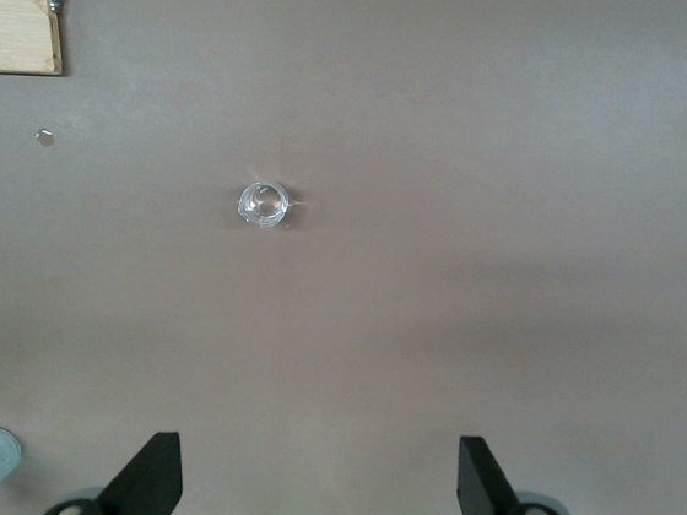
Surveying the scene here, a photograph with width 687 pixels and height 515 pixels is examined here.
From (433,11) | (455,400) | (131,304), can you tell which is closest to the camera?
(433,11)

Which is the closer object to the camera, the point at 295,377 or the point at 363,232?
the point at 363,232

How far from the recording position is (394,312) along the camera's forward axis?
1.978ft

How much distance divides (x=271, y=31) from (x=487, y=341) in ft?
1.49

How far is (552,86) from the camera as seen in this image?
1.791 ft

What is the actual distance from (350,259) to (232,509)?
402 millimetres

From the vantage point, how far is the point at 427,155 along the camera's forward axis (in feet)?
1.84

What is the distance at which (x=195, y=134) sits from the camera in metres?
0.55

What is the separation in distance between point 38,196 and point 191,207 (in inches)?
7.00

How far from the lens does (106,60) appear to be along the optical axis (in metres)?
0.53

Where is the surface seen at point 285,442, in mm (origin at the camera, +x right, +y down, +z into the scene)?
(-80, 253, 642)

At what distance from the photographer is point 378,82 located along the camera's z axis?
0.54 meters

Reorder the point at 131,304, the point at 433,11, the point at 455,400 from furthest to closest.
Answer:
the point at 455,400 → the point at 131,304 → the point at 433,11

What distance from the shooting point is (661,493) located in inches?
26.61

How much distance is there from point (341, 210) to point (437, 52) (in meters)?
0.21

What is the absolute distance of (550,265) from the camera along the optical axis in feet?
1.95

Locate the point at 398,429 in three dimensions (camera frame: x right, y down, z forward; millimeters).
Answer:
(75, 237, 641)

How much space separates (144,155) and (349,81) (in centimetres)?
24.9

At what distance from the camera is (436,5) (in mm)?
524

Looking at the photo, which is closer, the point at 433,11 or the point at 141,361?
the point at 433,11

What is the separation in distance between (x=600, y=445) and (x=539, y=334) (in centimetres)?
20.5

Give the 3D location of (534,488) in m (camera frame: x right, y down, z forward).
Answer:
(0.278, 0.337, 0.669)

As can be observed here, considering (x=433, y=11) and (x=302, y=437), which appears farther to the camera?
(x=302, y=437)
